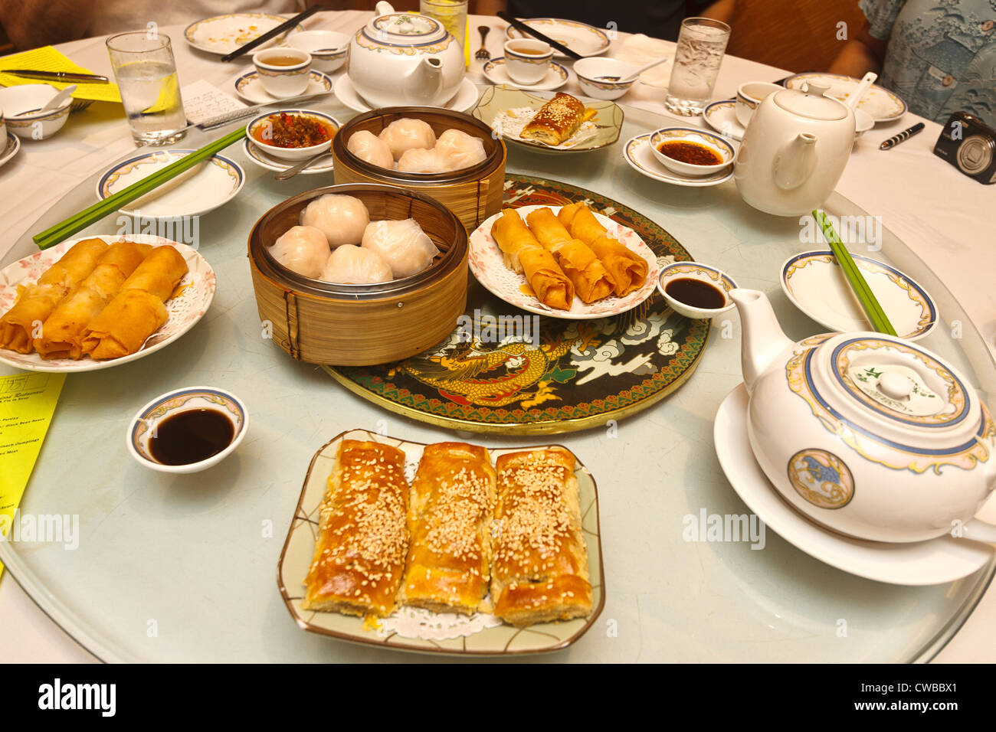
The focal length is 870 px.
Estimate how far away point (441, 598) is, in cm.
48.5
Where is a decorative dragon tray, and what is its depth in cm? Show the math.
Pixel: (543, 351)
Opposite edges: (352, 390), (707, 321)
Size in the image = sqrt((707 - 352)**2 + (390 - 321)**2) = 362 px
True size ~ 27.5 cm
Distance from the camera = focal length * true size / size in the image = 870 * 27.5 / 362 = 66.1 cm
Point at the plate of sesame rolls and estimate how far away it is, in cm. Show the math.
Pixel: (445, 546)
Opposite edges: (287, 537), (601, 555)
Size in the image = sqrt((601 - 287)**2 + (555 - 537)**2) = 315 px
True size ~ 18.4 cm
Distance from the camera = focal length * true size / size in the image = 870 * 18.4 / 315 = 50.8 cm
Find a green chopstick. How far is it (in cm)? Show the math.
Pixel: (132, 191)
Opposite edges: (36, 243), (245, 132)
Size in the image = sqrt((245 - 36)**2 + (243 - 132)**2) = 237 px
True size ~ 19.7 cm
Distance from the camera = focal length * true size / size in the image = 870 * 19.7 / 237 = 72.3 cm
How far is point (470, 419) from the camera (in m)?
0.606
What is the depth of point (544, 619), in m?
0.485
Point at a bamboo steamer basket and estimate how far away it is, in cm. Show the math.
Pixel: (362, 307)
Opposite edges: (257, 301), (466, 273)
Size in the image = sqrt((466 - 257)**2 + (301 - 273)**2) = 211 px
True size ~ 15.1 cm
Distance from the camera = focal length * true size / size in the image = 870 * 15.1 / 211 = 62.3 cm
